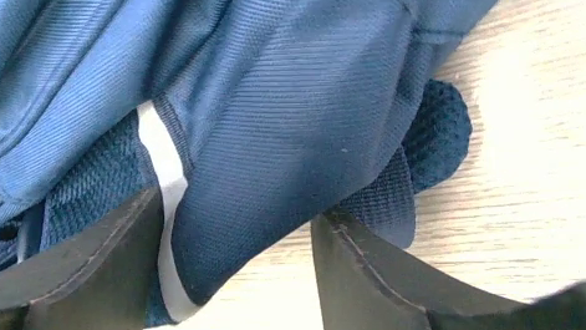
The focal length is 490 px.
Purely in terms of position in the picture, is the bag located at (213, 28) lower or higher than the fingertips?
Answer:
higher
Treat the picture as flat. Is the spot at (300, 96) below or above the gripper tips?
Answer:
above
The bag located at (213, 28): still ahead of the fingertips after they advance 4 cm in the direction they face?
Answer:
nope
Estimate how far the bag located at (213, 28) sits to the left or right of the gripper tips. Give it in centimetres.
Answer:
left by 0.4
